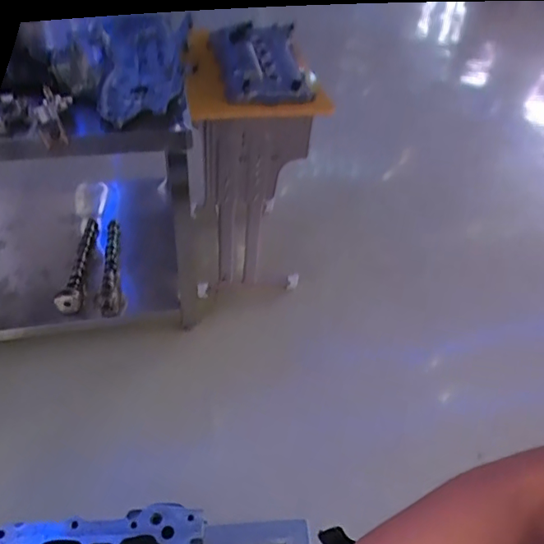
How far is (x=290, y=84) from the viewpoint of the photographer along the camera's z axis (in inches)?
56.43

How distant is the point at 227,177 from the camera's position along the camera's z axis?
1.55 meters

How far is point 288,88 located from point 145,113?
0.40 m

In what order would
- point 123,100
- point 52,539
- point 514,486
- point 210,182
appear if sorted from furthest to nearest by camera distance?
point 210,182
point 123,100
point 52,539
point 514,486

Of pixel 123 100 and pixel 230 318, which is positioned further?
pixel 230 318

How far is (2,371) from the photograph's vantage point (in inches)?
67.55

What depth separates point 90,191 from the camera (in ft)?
7.02

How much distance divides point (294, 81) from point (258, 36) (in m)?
0.26

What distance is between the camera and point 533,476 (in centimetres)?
35.2

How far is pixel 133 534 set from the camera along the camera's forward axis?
0.60m

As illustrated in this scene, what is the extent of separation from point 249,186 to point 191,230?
9.24 inches

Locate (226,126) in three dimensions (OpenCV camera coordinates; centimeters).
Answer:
(-12.3, -39.1, 143.8)

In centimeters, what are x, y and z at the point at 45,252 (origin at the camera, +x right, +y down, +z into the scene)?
(-75.4, -6.4, 177.6)

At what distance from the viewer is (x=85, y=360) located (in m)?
1.80

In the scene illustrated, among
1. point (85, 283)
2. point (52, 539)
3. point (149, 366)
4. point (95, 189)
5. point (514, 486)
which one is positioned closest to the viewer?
point (514, 486)

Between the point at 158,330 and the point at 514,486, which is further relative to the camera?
the point at 158,330

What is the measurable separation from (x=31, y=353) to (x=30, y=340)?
0.06 metres

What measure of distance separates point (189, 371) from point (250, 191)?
77.6 cm

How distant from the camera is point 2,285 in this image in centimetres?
167.7

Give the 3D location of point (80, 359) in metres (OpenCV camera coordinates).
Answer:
(-0.640, 0.293, 1.786)

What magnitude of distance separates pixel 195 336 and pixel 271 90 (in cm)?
92.0

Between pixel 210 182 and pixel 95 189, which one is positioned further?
pixel 95 189

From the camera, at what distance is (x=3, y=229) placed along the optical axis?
1947mm
